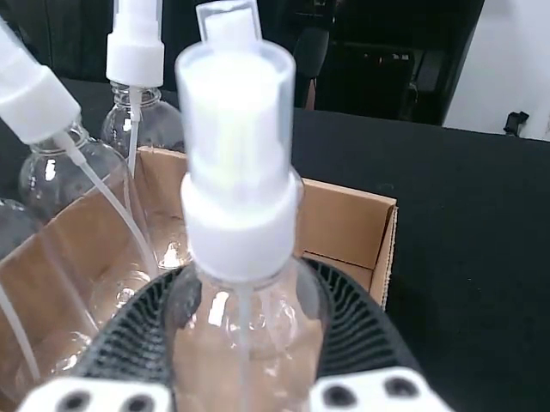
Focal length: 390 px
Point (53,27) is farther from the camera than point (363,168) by 11.4 in.
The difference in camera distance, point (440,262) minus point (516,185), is -2.1 in.
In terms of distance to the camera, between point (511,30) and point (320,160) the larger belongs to point (511,30).
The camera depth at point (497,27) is 57.0 in.
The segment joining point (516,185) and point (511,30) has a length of 56.9 in.
